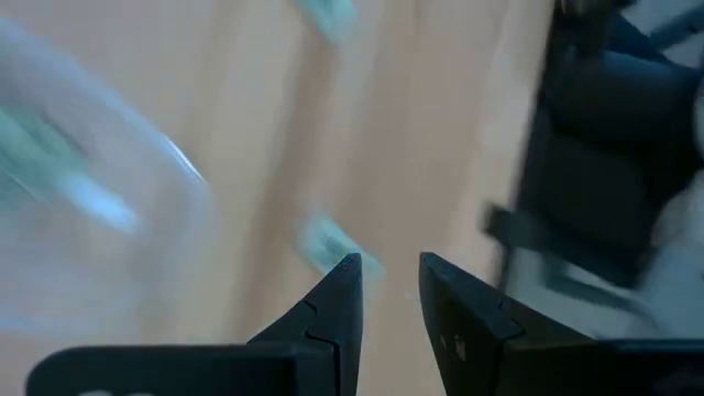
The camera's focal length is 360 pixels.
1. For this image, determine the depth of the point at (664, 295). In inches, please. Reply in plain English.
The depth of the point at (664, 295) is 13.6 in.
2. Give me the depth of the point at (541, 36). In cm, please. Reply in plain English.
The camera sees the point at (541, 36) at a depth of 27.4 cm.
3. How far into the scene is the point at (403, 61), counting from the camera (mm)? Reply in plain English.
The point at (403, 61) has a depth from the camera of 235 mm.
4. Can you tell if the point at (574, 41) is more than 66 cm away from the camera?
nope
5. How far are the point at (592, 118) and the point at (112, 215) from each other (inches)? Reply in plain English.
Straight-line distance, the point at (592, 118) to the point at (112, 215): 13.4 in.
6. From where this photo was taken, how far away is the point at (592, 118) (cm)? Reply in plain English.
The distance from the camera to the point at (592, 118) is 28.4 cm.
